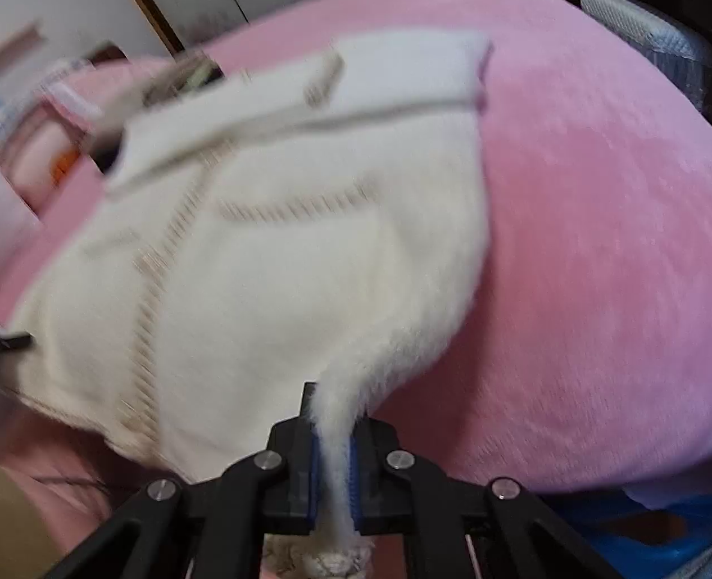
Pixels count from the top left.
> Could you estimate how much farther the surface at <335, 79> is from the camera than the blanket at <611, 252>?
20.3 centimeters.
> The surface at <371, 7> — depth?
62.1 centimeters.
> Would the surface at <415, 384> be farther from the viewpoint than the surface at <249, 161>? Write 1 for yes and 0 for no.
0
> Range to the surface at <543, 476>?
11.4 centimeters.
> Quick check: how far is the surface at <521, 551> from the blanket at <611, 252>?
15.2 centimeters.
> Hey, which is nearer the camera, the surface at <263, 406> or the surface at <521, 551>?
The surface at <521, 551>.
> How far apart are the surface at <543, 476> and the surface at <415, 384> in real space, point to point?
7.2 centimeters.
> Using depth, how far is the surface at <371, 7> from the surface at <249, 161>?
66.3 centimeters.
